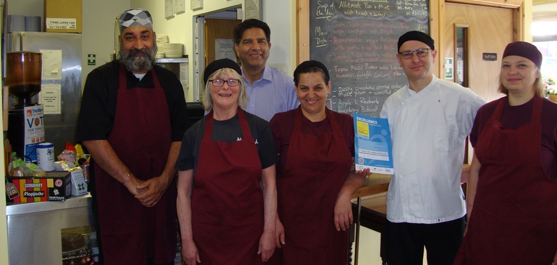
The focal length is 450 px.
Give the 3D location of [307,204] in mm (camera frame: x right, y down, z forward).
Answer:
(133, 328, 2049)

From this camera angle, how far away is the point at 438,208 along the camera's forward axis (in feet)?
6.63

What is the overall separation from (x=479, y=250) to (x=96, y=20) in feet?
20.3

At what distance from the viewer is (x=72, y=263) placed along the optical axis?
2279 millimetres

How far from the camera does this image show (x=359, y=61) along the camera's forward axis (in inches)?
154

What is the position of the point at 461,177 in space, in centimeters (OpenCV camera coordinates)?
(92, 23, 224)

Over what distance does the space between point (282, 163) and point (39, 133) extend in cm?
129

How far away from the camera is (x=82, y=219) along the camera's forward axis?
224 centimetres

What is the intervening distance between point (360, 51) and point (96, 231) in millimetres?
2646

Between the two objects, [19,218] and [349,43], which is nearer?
[19,218]

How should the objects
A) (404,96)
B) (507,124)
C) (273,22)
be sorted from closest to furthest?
(507,124) → (404,96) → (273,22)

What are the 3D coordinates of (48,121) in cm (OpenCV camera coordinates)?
(-246, -12, 478)

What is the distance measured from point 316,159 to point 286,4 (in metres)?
1.91

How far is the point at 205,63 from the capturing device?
5.04 metres

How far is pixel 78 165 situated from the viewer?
8.15 ft

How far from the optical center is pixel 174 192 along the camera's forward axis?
2.30 meters

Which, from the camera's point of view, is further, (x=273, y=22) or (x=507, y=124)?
(x=273, y=22)

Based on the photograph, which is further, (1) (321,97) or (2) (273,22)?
(2) (273,22)

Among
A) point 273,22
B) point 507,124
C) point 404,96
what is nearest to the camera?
point 507,124

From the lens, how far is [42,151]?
2268mm

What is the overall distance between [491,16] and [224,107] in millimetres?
4072

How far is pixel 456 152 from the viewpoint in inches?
80.7

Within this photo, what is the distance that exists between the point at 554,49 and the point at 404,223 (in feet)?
33.1
